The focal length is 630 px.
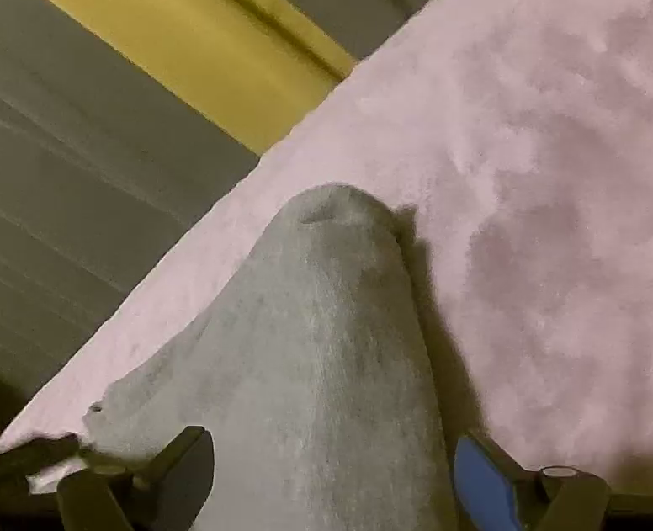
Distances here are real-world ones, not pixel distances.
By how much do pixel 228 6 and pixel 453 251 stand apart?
102.9cm

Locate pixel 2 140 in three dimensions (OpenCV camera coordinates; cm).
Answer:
(-77.3, -30.5, 134.1)

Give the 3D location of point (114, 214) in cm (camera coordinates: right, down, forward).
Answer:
(-51.6, -12.8, 146.7)

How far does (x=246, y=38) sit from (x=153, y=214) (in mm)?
497

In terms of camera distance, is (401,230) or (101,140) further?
(101,140)

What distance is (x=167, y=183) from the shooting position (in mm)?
1410

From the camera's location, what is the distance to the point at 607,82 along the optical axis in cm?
29.4

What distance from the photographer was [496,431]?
0.783 feet

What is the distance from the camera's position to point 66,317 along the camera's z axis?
1.683m

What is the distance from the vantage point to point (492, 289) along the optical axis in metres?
0.284

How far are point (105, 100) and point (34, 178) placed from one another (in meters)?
0.297

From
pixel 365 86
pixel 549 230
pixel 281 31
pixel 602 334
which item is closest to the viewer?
pixel 602 334

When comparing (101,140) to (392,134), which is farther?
(101,140)

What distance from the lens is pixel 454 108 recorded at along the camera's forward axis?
1.292 feet

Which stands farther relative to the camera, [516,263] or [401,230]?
[401,230]

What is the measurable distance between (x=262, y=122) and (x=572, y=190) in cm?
109.3

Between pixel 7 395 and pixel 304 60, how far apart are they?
1507mm

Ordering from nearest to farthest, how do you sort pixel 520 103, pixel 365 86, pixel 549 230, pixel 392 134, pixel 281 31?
pixel 549 230, pixel 520 103, pixel 392 134, pixel 365 86, pixel 281 31

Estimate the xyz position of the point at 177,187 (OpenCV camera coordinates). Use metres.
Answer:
(-0.344, -0.182, 1.418)

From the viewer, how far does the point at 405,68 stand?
489mm

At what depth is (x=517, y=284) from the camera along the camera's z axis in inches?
10.78

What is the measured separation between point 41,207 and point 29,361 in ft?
1.999

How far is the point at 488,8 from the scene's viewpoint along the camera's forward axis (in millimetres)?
434
